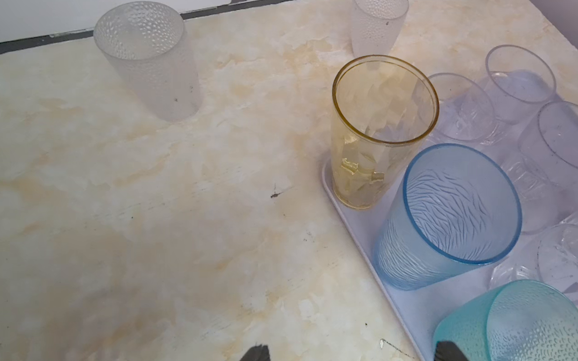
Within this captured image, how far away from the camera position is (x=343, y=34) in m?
0.46

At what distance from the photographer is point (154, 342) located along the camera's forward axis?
292mm

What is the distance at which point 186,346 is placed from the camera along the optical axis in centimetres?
28.8

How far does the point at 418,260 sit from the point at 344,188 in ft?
0.38

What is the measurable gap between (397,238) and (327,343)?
129 millimetres

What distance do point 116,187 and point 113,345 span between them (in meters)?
0.14

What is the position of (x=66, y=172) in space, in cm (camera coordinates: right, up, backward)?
(-22.3, 0.7, -37.3)

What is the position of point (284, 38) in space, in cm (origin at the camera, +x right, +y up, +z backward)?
(-0.1, 19.4, -46.1)

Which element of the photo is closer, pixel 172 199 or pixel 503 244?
pixel 503 244

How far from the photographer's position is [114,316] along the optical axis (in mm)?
305

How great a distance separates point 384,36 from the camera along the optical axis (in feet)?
1.25

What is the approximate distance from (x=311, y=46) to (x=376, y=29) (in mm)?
110

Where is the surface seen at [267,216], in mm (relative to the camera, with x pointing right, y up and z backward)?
(-18, -36, -339)

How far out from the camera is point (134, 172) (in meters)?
0.37

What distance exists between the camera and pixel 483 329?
0.17 m

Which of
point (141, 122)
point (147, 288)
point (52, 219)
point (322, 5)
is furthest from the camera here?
point (322, 5)

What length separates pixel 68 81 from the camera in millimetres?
431

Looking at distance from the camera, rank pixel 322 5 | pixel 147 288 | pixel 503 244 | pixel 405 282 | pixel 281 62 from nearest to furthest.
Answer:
pixel 503 244 < pixel 405 282 < pixel 147 288 < pixel 281 62 < pixel 322 5

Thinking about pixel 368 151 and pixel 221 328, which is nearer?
pixel 368 151

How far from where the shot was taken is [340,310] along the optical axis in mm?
290

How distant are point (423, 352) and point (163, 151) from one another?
13.36 inches

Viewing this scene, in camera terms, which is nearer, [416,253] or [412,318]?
[416,253]

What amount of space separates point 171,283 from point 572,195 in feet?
1.55
